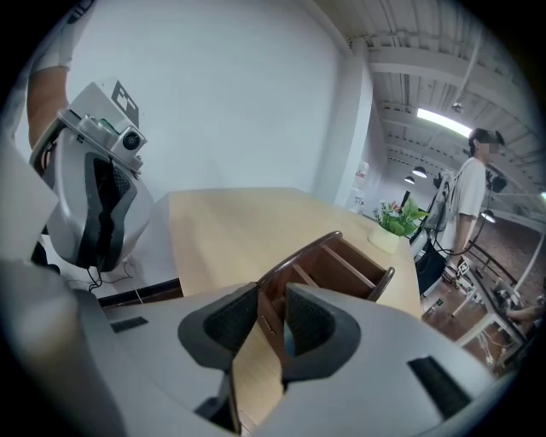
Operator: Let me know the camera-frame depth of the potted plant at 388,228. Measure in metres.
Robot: roughly 0.360 metres
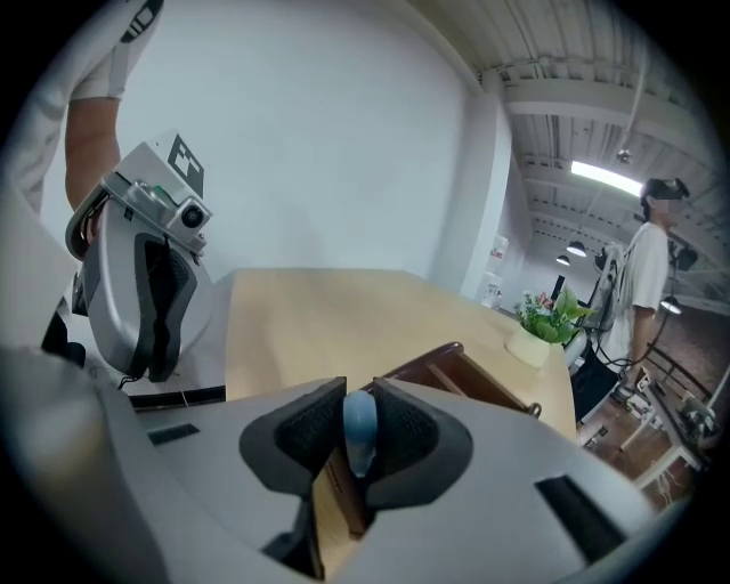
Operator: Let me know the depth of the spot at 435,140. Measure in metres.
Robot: roughly 0.842 metres
